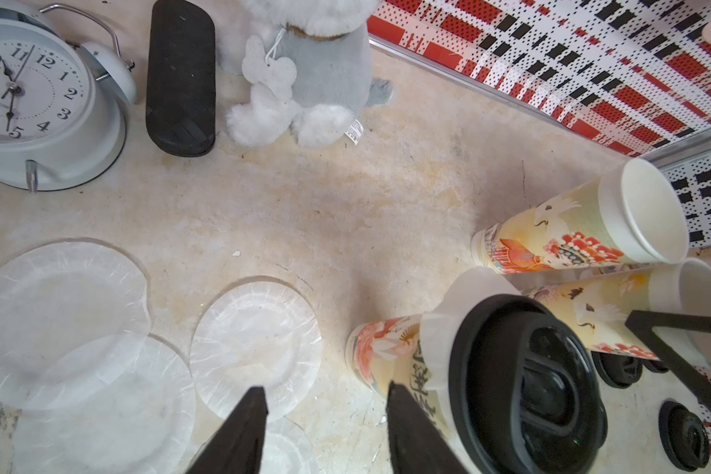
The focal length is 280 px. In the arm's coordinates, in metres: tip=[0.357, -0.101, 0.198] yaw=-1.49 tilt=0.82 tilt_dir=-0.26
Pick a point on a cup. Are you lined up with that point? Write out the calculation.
Cup: pixel (593, 303)
Where the gripper would land if lowered straight down: (259, 357)
Offset right in the image ≈ 0.309 m
Offset up in the image ≈ 0.046 m
Image right, in the arm's axes = (cos(yaw), sin(yaw)) = (cos(-1.49), sin(-1.49)) = (0.081, -0.997)
Image up, in the arm's axes = (-sin(yaw), cos(yaw)) = (0.997, 0.081)
Move = offset right × image right + offset up × image up = 0.309 × (0.081, -0.997) + 0.046 × (0.997, 0.081) = (0.071, -0.304) m
New position = tip + move = (0.357, -0.101) + (0.071, -0.304) = (0.428, -0.405) m
Distance to move = √(0.071² + (-0.304)²) = 0.312 m
Lined up (within 0.02 m)? 0.312 ≥ 0.02, so no
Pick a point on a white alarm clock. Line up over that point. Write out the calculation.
White alarm clock: pixel (24, 108)
Where the gripper would land if lowered straight down: (259, 357)
Offset right in the image ≈ -0.193 m
Offset up in the image ≈ 0.174 m
Image right, in the arm's axes = (cos(yaw), sin(yaw)) = (cos(-1.49), sin(-1.49)) = (0.081, -0.997)
Image up, in the arm's axes = (-sin(yaw), cos(yaw)) = (0.997, 0.081)
Move = offset right × image right + offset up × image up = -0.193 × (0.081, -0.997) + 0.174 × (0.997, 0.081) = (0.158, 0.207) m
New position = tip + move = (0.357, -0.101) + (0.158, 0.207) = (0.515, 0.106) m
Distance to move = √(0.158² + 0.207²) = 0.260 m
Lined up to begin with (within 0.02 m)? 0.260 ≥ 0.02, so no
